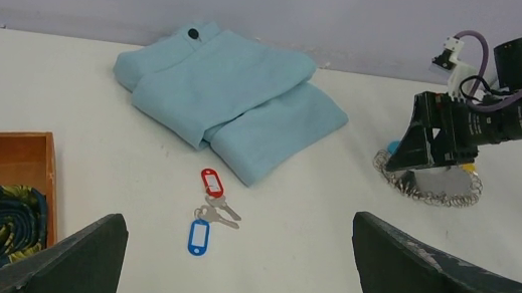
Would you say the light-blue cloth at [233, 93] is narrower than 70 centimeters?
1: Yes
2: No

1

In image coordinates, must the light-blue cloth at [233, 93] move up or down to reach the red-tagged key?
1: down
2: up

1

